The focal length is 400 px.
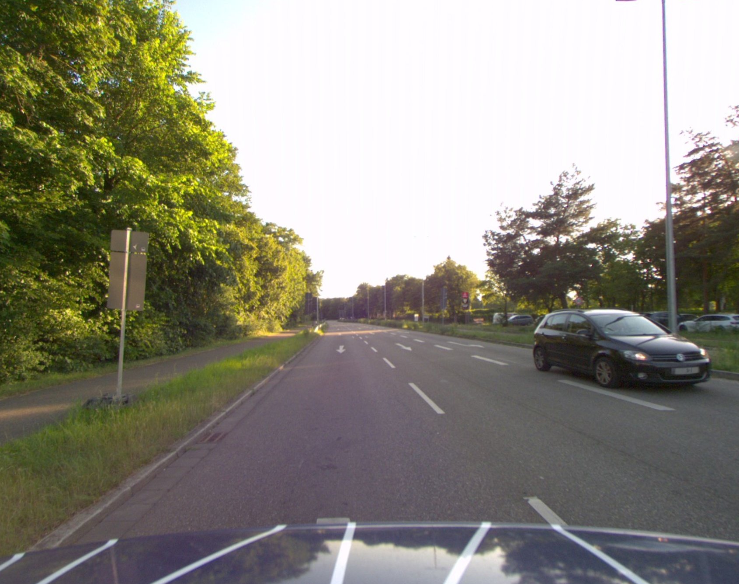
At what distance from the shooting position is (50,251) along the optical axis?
32.1 ft

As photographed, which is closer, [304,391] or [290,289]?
[304,391]

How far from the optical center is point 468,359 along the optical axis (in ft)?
49.0

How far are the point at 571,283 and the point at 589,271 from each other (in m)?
8.13

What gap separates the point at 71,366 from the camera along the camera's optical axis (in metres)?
10.2

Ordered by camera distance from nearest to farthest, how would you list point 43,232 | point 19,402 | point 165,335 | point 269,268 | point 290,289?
1. point 19,402
2. point 43,232
3. point 165,335
4. point 269,268
5. point 290,289

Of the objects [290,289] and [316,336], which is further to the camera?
[290,289]

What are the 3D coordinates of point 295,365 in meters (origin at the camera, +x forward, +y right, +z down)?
(14.57, -2.80, 2.76)

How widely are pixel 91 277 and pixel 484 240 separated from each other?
35.6 metres

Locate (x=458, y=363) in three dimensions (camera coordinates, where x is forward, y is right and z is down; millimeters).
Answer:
(13818, 3055, 2506)

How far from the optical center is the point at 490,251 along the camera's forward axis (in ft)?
136

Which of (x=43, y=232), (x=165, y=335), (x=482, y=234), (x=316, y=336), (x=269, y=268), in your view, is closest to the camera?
(x=43, y=232)

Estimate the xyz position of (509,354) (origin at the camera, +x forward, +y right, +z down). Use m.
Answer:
(15.86, 5.51, 2.53)

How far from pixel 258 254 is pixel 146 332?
2165 cm

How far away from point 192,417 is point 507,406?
533 cm

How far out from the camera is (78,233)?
11.0 m

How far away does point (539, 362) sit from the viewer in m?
10.4

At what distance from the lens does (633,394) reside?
782 cm

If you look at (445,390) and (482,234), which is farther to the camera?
(482,234)

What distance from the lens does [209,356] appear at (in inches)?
643

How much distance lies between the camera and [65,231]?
33.2 ft

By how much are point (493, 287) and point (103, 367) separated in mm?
47169

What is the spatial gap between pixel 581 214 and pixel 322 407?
37.9 metres
